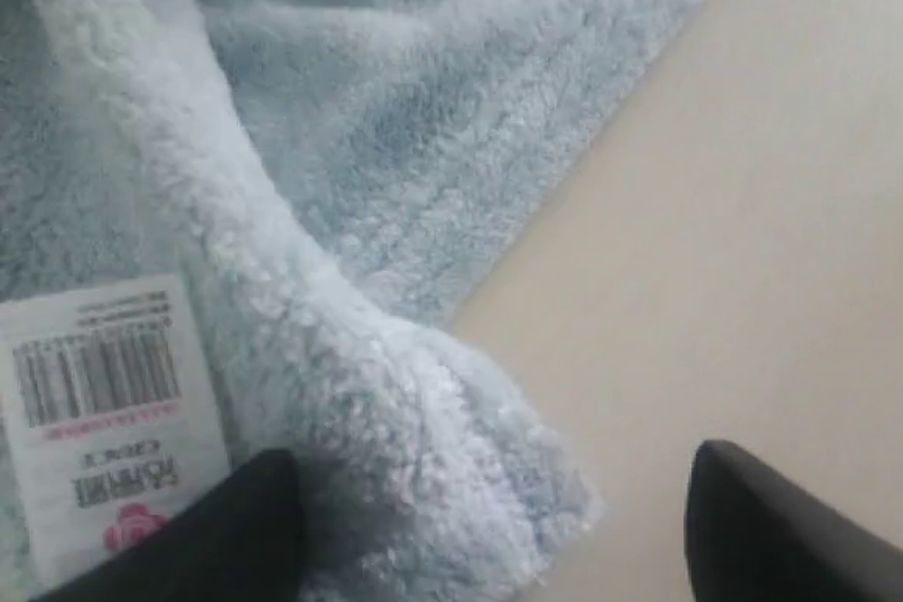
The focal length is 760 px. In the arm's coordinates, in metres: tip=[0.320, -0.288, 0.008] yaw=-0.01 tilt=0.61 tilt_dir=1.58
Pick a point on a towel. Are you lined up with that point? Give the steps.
Towel: pixel (388, 366)
Where the gripper would land if lowered vertically: (505, 534)
Offset right in the image ≈ -0.018 m
Offset up in the image ≈ 0.025 m
Image right, in the arm's axes = (cos(yaw), sin(yaw)) = (cos(-0.01), sin(-0.01)) = (1.000, -0.010)
Image up, in the arm's axes = (-sin(yaw), cos(yaw)) = (0.010, 1.000)
Move = offset right · image right + offset up · image up = -0.018 · (1.000, -0.010) + 0.025 · (0.010, 1.000) = (-0.018, 0.025) m
Goal = tip + move = (0.320, -0.288) + (-0.018, 0.025) = (0.302, -0.263) m
Distance to move = √((-0.018)² + 0.025²) = 0.031 m
Lined up (within 0.02 m)? 0.031 ≥ 0.02, so no
